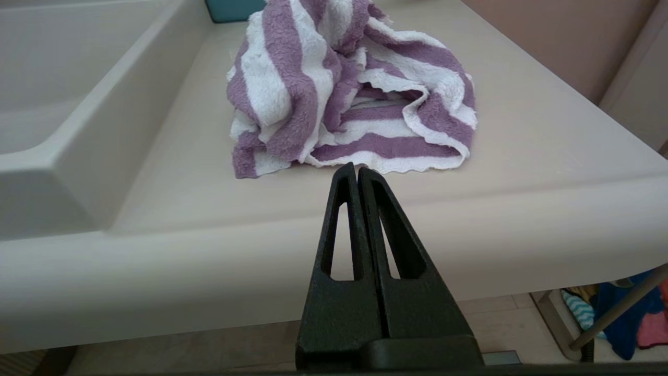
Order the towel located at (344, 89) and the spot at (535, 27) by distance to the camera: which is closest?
The towel located at (344, 89)
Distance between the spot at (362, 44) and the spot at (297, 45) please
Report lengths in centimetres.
8.9 cm
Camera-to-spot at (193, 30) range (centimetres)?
41.0 cm
